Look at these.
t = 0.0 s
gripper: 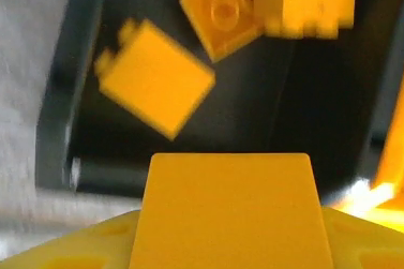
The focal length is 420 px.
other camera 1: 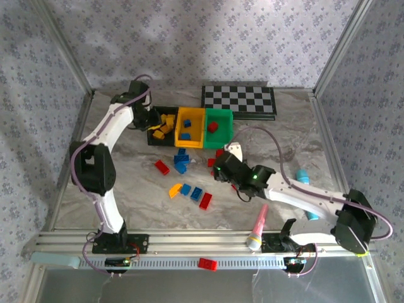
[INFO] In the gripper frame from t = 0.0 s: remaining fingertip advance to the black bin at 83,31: 4.7 centimetres
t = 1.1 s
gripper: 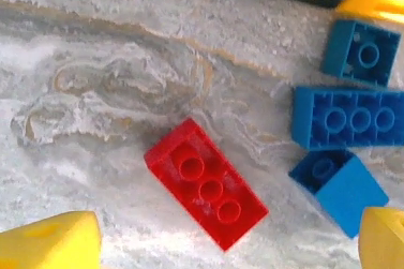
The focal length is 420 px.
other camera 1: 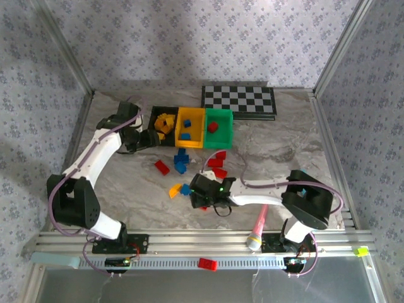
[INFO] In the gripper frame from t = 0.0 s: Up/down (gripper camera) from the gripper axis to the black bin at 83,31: up
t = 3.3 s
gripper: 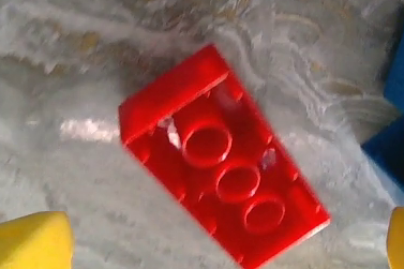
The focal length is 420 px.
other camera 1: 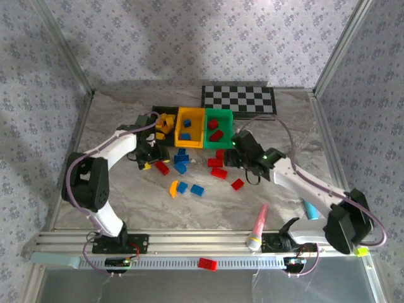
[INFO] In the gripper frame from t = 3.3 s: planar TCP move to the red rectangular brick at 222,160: 0.1 centimetres to the left, then 0.4 centimetres up
